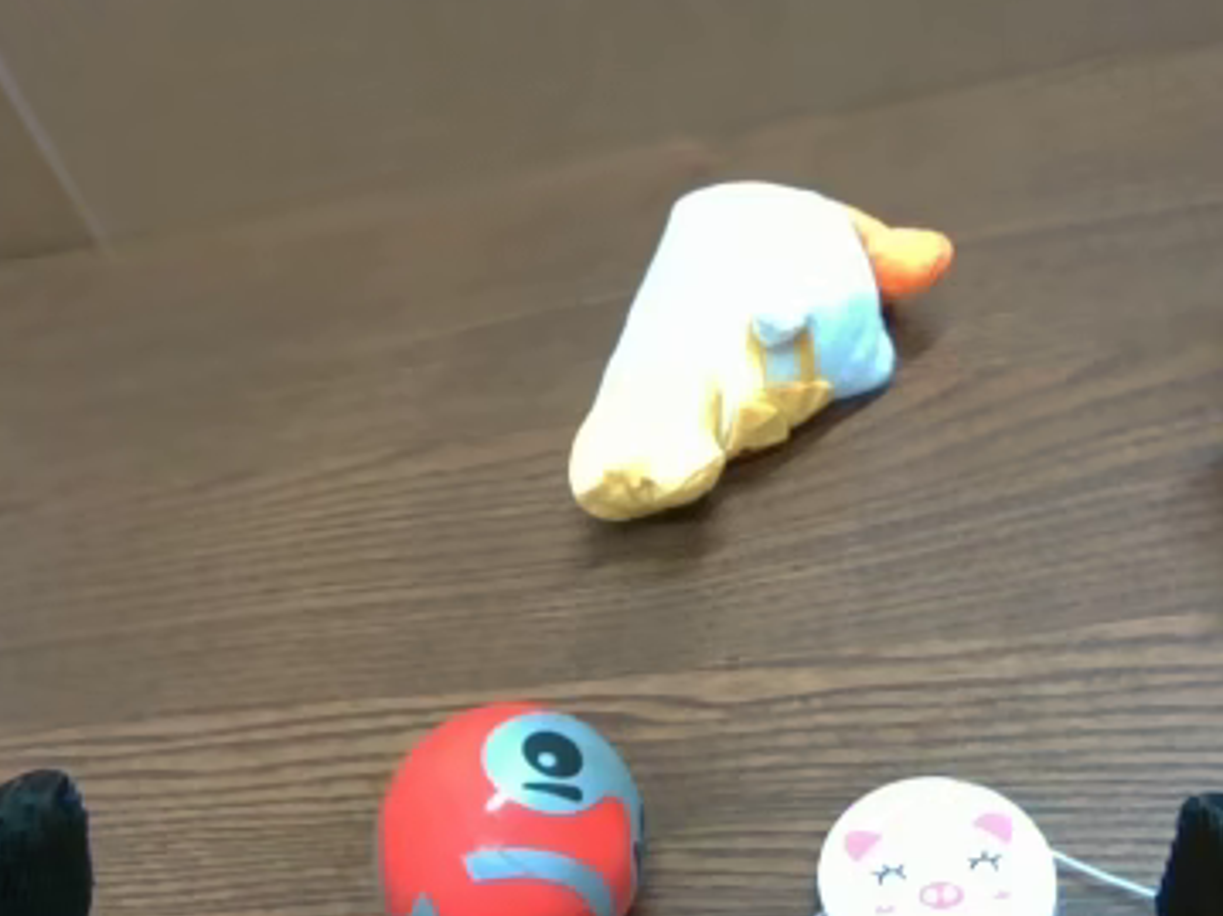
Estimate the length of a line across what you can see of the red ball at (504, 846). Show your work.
Physical size ≈ 5.4 cm
Edge pixels: (379, 846), (638, 846)
Size in pixels = 638 − 379 = 259 px
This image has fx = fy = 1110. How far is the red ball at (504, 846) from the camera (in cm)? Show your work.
Distance from the camera = focal length × physical size ÷ size in pixels = 1110 × 5.4 ÷ 259 = 23.1 cm
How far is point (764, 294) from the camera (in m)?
0.35
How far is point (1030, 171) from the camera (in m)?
0.49
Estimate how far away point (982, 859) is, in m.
0.24
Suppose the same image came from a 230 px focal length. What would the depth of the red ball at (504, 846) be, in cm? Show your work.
Distance from the camera = focal length × physical size ÷ size in pixels = 230 × 5.4 ÷ 259 = 4.8 cm
